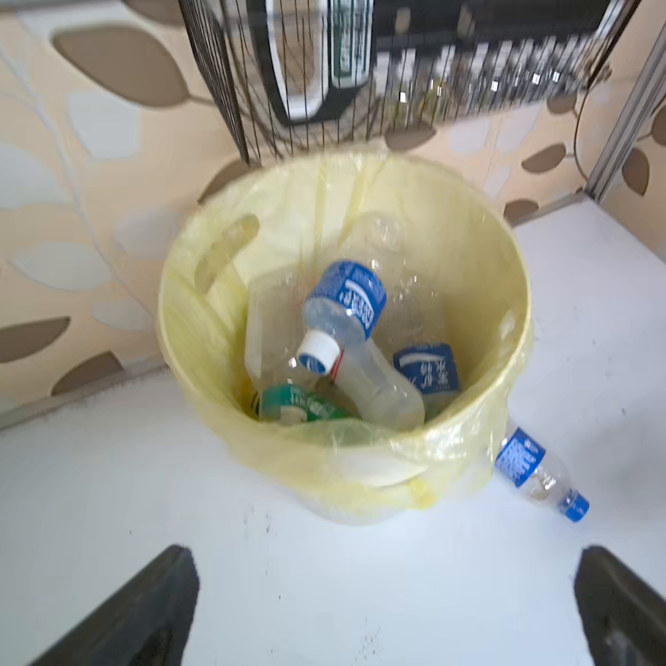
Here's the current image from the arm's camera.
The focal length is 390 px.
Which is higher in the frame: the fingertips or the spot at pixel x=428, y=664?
The fingertips
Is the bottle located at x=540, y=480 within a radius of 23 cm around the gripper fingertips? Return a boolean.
False
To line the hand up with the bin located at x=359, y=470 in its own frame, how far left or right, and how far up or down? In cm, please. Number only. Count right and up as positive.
(-1.6, -7.2)
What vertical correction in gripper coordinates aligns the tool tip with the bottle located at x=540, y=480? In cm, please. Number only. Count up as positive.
-23.6
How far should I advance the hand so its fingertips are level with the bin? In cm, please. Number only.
10.8
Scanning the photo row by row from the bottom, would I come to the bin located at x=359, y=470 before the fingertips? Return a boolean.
False
